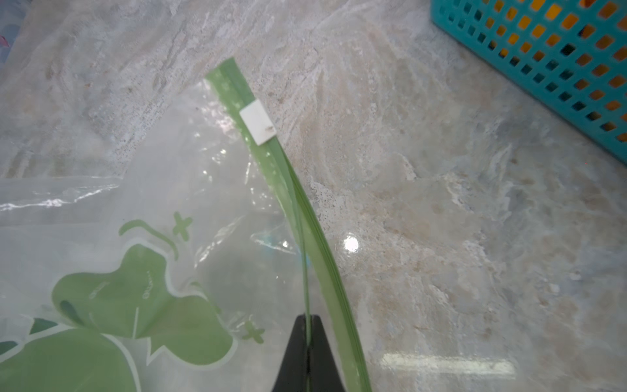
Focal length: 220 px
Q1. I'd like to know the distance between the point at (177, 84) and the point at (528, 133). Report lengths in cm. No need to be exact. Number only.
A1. 34

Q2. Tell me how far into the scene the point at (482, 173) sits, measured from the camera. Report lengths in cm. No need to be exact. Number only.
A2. 17

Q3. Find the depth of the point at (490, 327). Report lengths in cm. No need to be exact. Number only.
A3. 15

